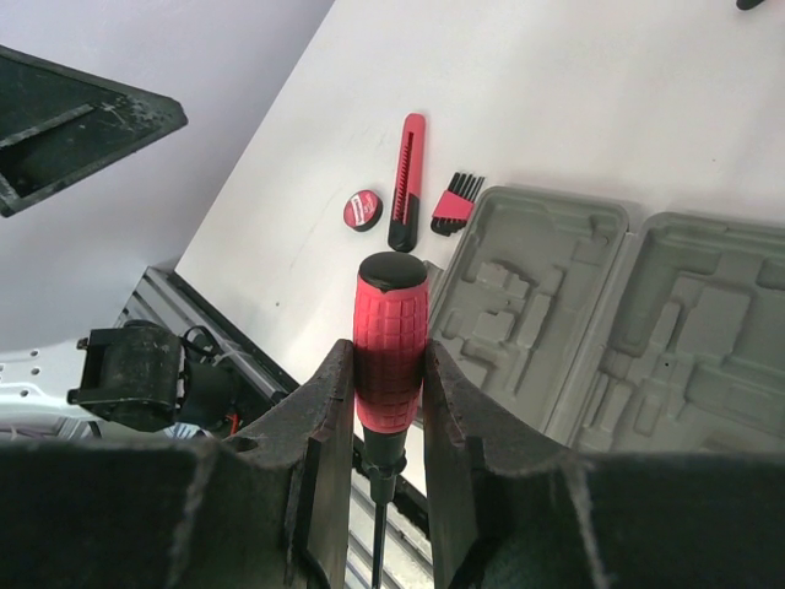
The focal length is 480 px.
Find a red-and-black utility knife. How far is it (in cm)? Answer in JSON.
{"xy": [401, 238], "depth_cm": 44.0}
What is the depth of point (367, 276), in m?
0.126
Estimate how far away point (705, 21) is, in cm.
36.8
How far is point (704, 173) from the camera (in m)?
0.331
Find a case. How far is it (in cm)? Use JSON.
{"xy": [617, 338], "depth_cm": 31.3}
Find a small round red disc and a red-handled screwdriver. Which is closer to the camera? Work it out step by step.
Small round red disc: at (363, 207), depth ≈ 49.0 cm
Red-handled screwdriver: at (390, 303), depth ≈ 12.5 cm
Depths: 12.5 < 49.0
Closer: red-handled screwdriver
